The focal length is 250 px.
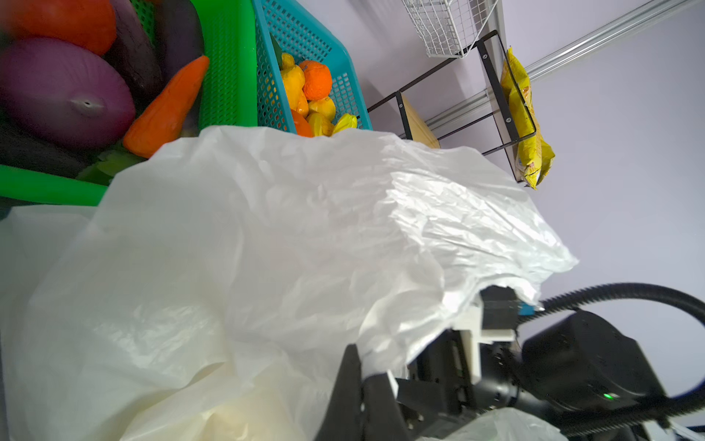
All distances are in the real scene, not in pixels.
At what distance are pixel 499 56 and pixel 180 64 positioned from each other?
503mm

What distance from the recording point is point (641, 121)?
61.5 centimetres

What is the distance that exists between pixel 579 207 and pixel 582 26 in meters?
0.431

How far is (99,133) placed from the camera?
20.3 centimetres

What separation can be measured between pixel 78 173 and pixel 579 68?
103.1cm

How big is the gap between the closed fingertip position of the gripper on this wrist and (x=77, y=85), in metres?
0.268

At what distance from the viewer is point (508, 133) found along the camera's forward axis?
0.422 meters

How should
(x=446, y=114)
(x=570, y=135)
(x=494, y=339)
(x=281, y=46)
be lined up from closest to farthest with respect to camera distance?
(x=494, y=339) < (x=281, y=46) < (x=570, y=135) < (x=446, y=114)

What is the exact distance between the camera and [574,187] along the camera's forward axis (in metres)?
0.676

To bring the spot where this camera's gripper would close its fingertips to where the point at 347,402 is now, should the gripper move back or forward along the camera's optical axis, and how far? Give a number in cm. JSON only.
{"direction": "back", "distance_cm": 2.9}

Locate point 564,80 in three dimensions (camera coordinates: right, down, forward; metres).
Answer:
(0.589, -0.361, 0.697)

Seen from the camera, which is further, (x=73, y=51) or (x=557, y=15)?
(x=557, y=15)

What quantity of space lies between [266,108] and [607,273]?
0.862m

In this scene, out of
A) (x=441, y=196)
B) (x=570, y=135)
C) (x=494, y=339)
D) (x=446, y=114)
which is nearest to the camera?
(x=441, y=196)

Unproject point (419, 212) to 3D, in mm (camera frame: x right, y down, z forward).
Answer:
(30, -2, 119)

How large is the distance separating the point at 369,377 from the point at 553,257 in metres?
0.124

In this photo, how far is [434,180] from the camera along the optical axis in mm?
125

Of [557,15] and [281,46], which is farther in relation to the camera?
[557,15]

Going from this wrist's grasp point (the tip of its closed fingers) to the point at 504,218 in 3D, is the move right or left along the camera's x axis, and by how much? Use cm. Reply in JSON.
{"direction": "right", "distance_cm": 8.0}

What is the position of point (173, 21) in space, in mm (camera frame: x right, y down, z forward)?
(-208, -207, 280)

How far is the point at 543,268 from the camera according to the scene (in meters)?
0.135

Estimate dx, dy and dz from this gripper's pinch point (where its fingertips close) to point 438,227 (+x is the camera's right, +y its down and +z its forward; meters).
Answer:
(0.040, -0.046, 0.025)

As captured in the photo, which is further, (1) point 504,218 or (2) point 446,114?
(2) point 446,114

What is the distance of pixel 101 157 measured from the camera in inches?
8.09

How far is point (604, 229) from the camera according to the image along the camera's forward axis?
63.8cm

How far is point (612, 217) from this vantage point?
63.3 cm
